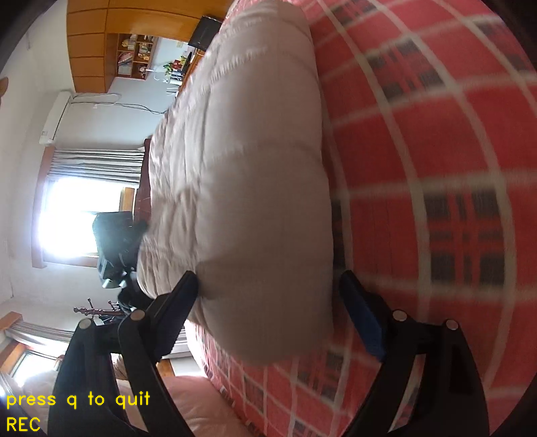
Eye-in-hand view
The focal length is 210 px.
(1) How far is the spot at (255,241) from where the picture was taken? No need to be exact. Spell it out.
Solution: nine centimetres
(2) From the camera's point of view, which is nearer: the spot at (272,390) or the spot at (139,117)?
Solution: the spot at (272,390)
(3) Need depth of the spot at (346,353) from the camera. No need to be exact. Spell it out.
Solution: nine centimetres
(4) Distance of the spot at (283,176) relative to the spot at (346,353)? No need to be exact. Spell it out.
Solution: ten centimetres
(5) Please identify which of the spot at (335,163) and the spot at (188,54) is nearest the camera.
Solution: the spot at (335,163)
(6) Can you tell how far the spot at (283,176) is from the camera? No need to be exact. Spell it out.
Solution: nine centimetres
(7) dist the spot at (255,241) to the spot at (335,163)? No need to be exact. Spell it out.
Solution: six centimetres
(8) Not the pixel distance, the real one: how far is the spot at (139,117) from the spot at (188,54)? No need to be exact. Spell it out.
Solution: one hundred twenty-nine centimetres
